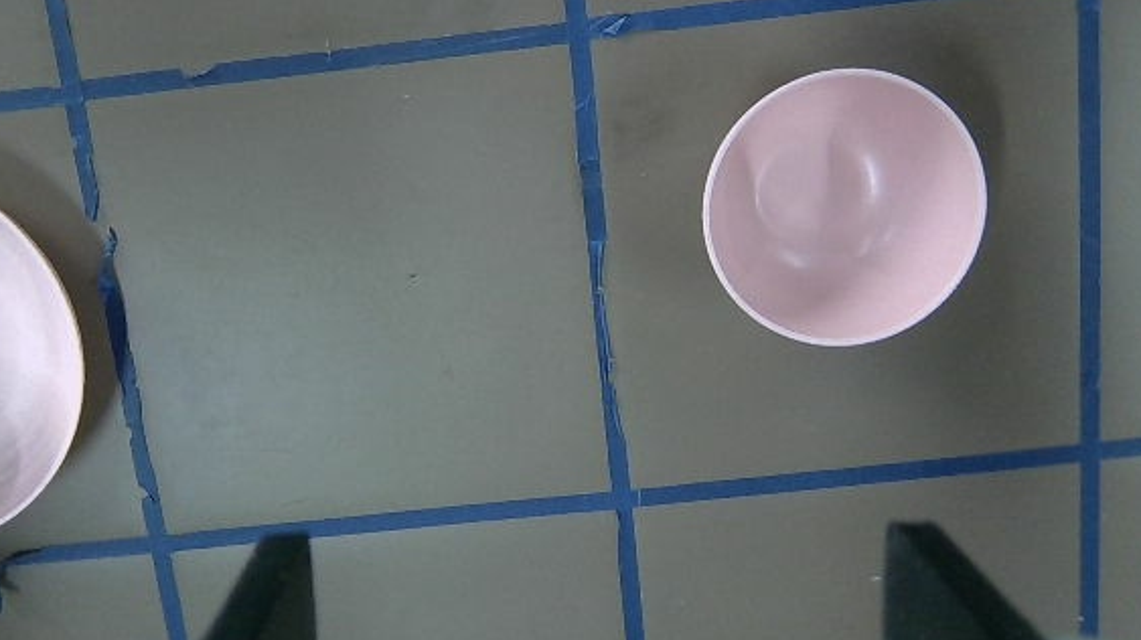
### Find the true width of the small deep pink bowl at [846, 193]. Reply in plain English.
The small deep pink bowl at [846, 193] is approximately 11.8 centimeters in width.

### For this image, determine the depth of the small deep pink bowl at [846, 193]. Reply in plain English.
The distance between the lens and the small deep pink bowl at [846, 193] is 44.7 centimeters.

